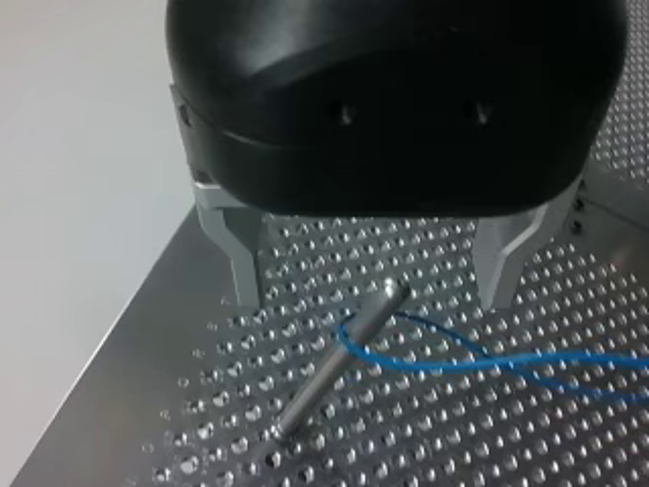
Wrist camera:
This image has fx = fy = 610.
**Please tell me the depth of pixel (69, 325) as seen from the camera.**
approximately 34.4 cm

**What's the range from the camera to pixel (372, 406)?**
approximately 37.4 cm

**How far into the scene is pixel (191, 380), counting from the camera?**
approximately 34.7 cm

